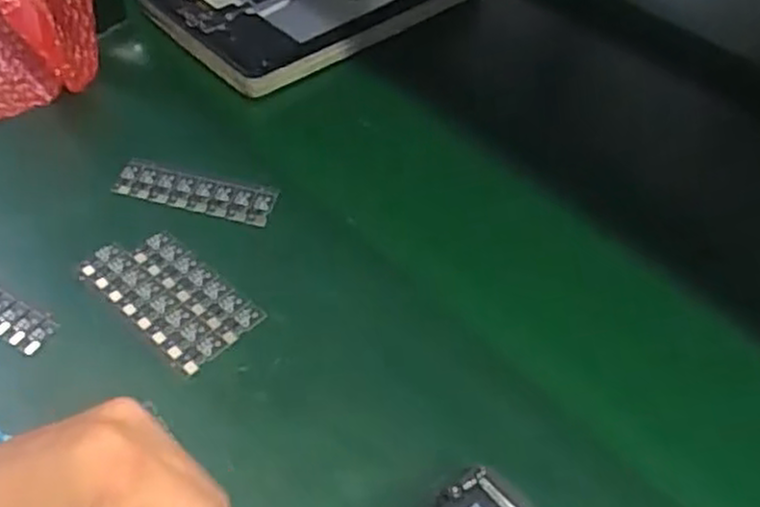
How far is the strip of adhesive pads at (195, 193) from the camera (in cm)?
45.0
